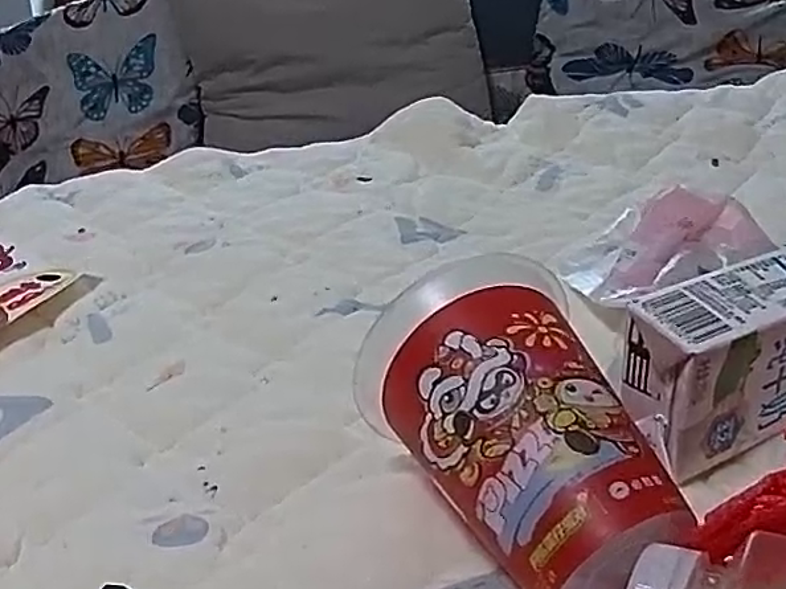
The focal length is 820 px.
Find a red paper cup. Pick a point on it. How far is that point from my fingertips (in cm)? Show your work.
Where the fingertips would meet: at (468, 576), depth ≈ 13.1 cm
Red paper cup: at (477, 368), depth ≈ 26.4 cm
Ahead = object depth - fingertip depth = 26.4 - 13.1 = 13.3 cm
Right of the fingertips ≈ 0.2 cm
Down from the fingertips ≈ -3.3 cm
Total distance = √(ahead² + right² + down²) = √(13.3² + 0.2² + (-3.3)²) = 13.7 cm
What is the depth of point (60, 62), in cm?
148.0
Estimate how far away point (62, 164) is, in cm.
150.7
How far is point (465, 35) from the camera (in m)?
1.565
